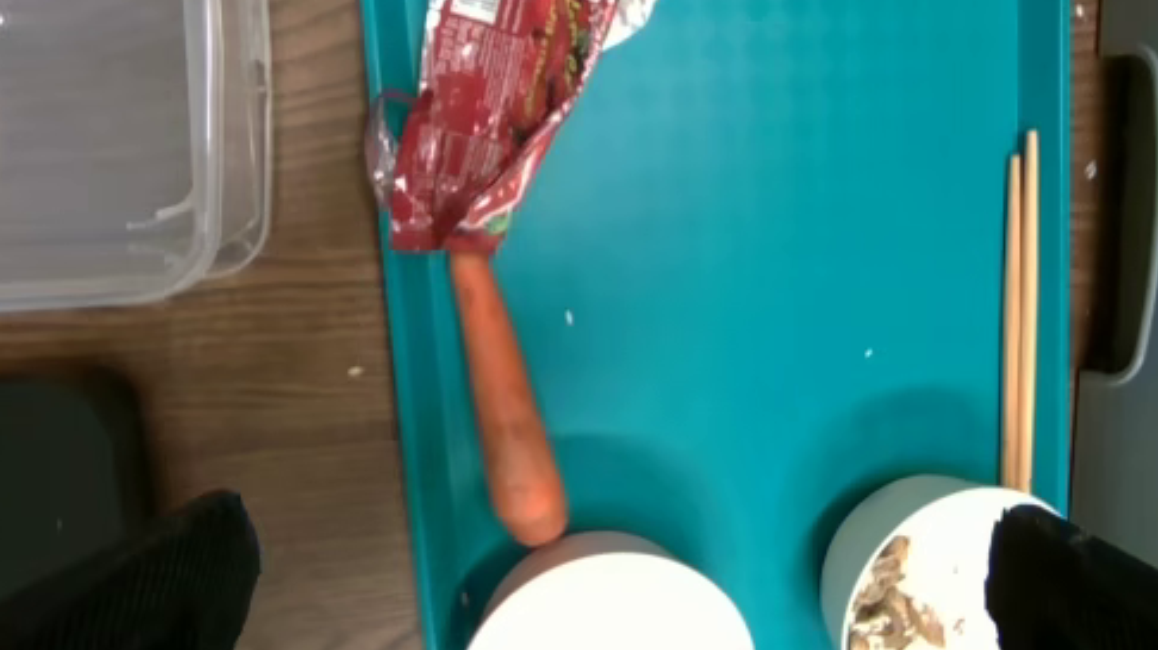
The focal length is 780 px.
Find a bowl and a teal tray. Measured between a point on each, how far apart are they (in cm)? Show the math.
Bowl: pixel (608, 617), depth ≈ 30.1 cm
Teal tray: pixel (756, 232), depth ≈ 34.1 cm
Difference in the image plane ≈ 16.5 cm
Depth difference = 34.1 - 30.1 = 4.0 cm
Straight-line distance = sqrt(difference in the image plane^2 + depth difference^2) = sqrt(16.5^2 + 4.0^2) = 17.0 cm
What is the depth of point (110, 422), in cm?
28.5
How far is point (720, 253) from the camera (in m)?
0.339
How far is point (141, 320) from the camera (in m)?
0.300
